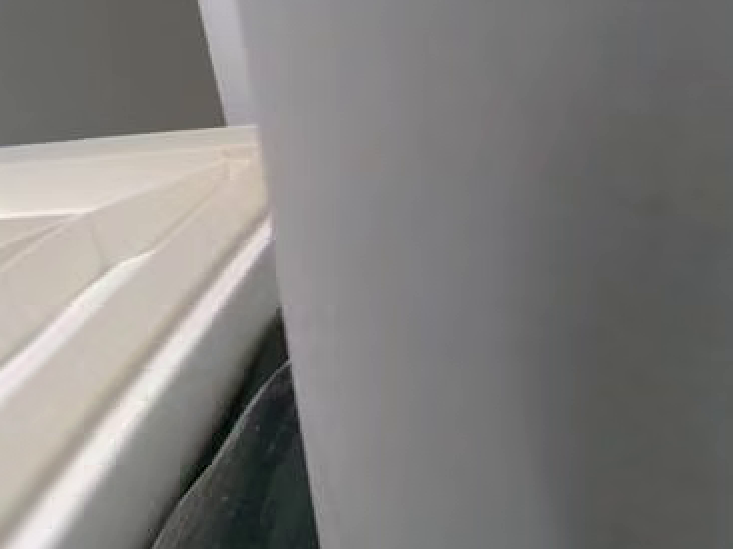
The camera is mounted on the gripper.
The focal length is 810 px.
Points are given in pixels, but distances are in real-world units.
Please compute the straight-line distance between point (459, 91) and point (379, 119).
6 mm

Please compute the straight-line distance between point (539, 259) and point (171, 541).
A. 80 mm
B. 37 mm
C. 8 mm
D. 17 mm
B

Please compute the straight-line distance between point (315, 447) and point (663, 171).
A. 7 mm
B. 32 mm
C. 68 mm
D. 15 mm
B

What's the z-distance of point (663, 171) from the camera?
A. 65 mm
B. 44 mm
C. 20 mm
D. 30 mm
B

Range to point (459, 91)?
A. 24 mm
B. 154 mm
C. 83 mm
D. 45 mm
D

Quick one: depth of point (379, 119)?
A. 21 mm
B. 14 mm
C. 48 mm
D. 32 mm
C

